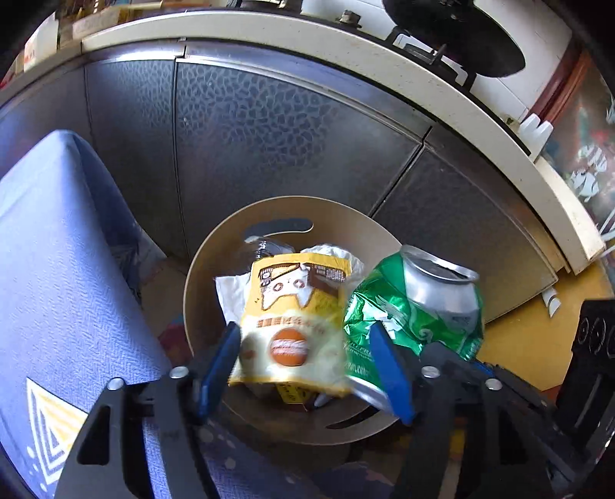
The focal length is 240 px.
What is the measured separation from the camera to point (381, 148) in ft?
0.822

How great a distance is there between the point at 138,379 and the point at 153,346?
0.018 meters

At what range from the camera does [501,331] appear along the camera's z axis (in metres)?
0.366

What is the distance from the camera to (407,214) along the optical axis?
0.996ft

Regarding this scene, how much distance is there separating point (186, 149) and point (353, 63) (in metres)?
0.317

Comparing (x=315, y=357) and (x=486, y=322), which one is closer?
(x=315, y=357)

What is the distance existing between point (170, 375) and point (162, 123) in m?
0.443

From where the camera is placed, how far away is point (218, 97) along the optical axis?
0.856ft

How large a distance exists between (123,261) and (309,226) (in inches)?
11.06

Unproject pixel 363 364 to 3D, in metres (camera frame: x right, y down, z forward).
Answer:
(0.034, 0.057, 0.124)

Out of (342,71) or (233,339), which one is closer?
(233,339)

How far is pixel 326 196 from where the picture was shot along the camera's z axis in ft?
1.096

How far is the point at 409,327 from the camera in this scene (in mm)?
122

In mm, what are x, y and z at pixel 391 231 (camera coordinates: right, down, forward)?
(132, -48, 336)

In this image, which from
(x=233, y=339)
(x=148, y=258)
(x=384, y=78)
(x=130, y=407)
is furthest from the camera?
(x=148, y=258)

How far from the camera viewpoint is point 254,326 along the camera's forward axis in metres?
0.129

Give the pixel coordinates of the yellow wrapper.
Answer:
(294, 326)

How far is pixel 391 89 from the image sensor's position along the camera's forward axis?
0.193m
